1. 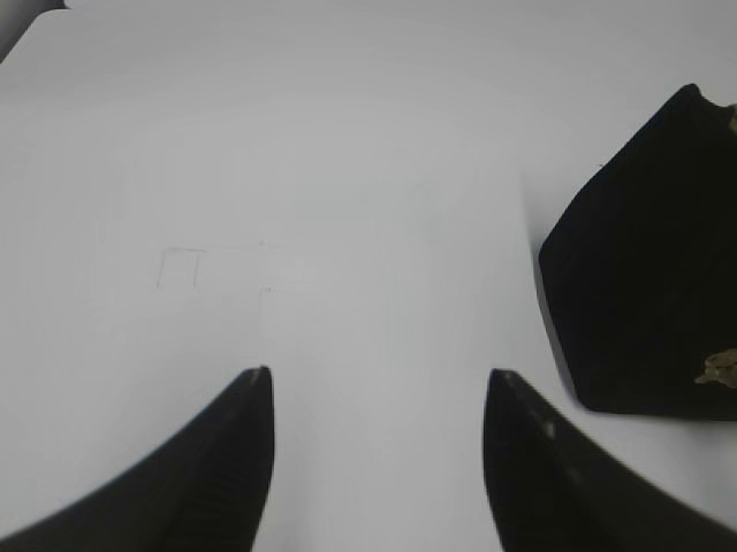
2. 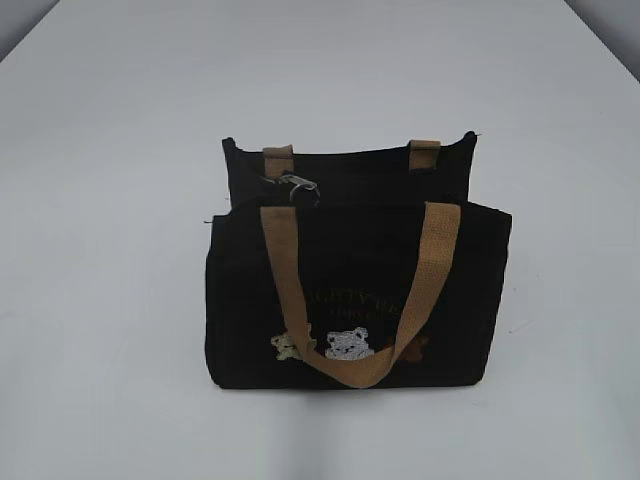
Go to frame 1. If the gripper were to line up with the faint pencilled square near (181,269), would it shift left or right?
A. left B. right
A.
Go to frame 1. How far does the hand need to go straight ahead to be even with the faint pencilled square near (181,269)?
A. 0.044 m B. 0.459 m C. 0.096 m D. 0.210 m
D.
